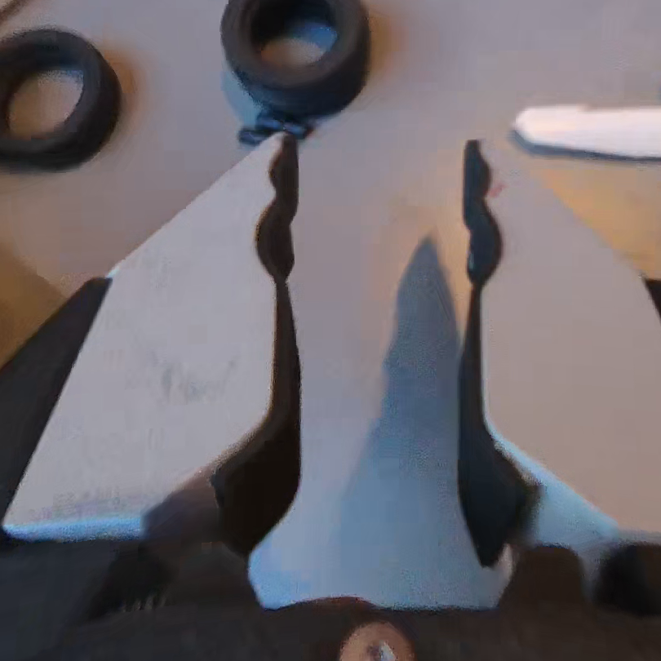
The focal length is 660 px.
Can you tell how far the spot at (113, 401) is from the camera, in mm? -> The depth is 81 mm.
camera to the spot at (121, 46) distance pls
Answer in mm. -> 204 mm from the camera.
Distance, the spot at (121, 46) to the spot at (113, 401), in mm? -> Around 165 mm.
